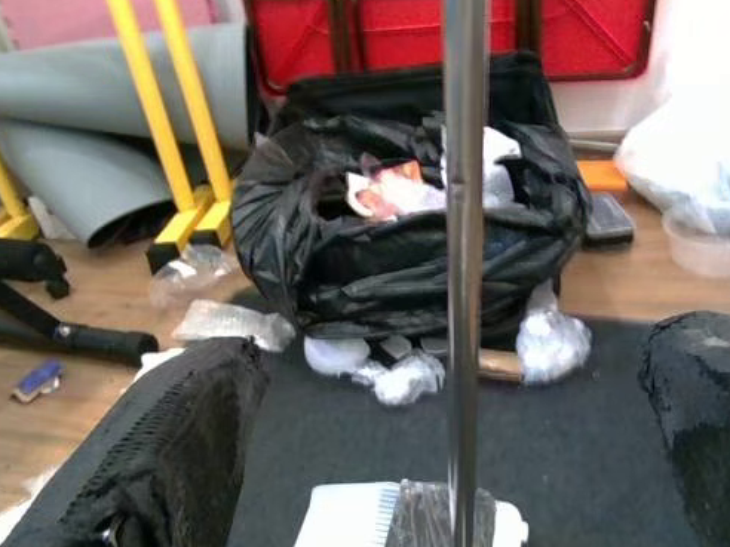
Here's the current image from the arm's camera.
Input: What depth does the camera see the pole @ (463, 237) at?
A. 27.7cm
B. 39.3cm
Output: A.
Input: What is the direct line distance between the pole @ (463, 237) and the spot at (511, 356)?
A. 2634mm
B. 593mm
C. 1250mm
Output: B.
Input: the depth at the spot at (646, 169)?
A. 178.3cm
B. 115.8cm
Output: B.
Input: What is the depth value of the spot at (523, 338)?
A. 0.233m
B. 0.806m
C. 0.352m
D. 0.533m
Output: B.
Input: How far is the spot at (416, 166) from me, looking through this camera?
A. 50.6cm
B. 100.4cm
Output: B.
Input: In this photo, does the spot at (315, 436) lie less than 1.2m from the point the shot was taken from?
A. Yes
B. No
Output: A.
